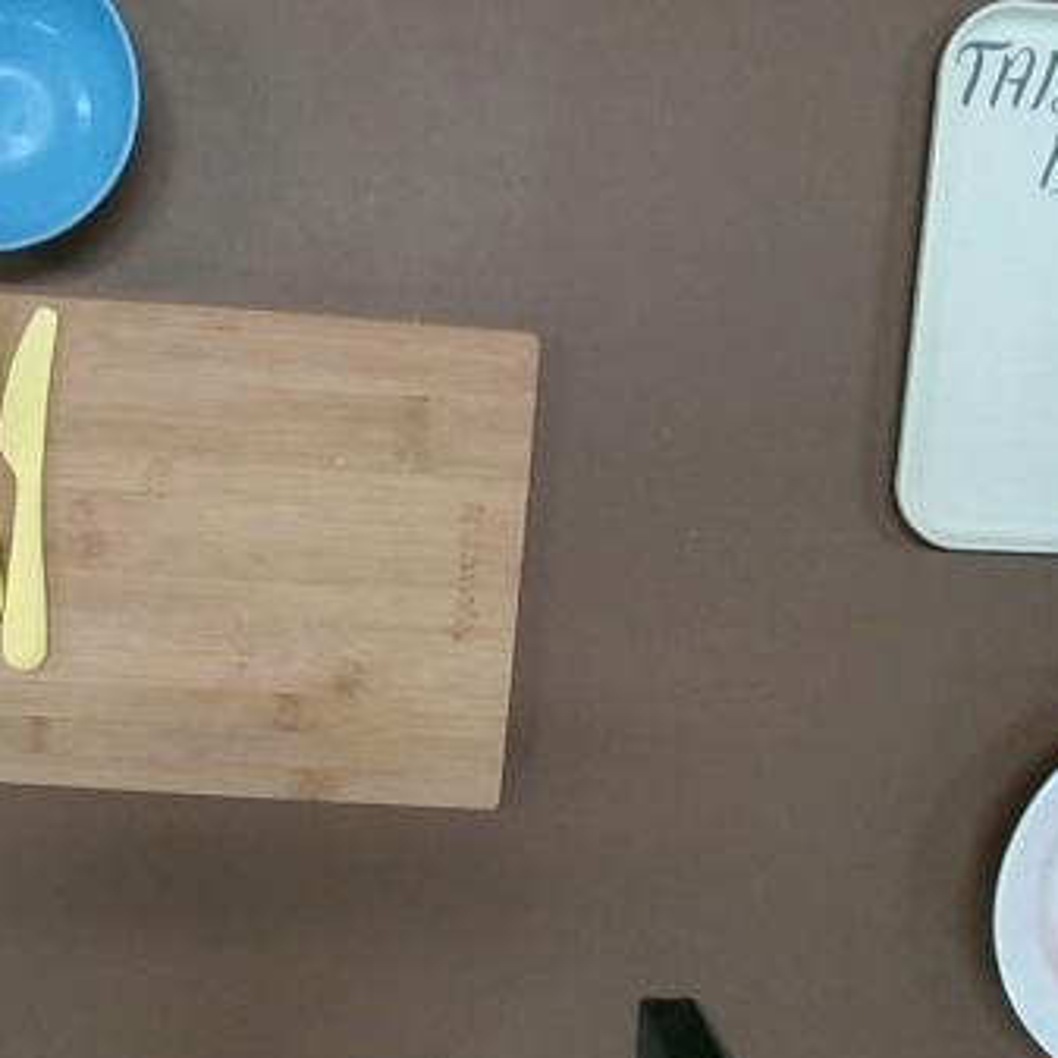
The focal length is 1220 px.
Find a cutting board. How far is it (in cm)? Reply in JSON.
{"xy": [290, 491], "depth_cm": 58.8}
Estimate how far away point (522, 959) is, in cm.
64.0
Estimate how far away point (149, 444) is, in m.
0.582
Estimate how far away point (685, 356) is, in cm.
60.2
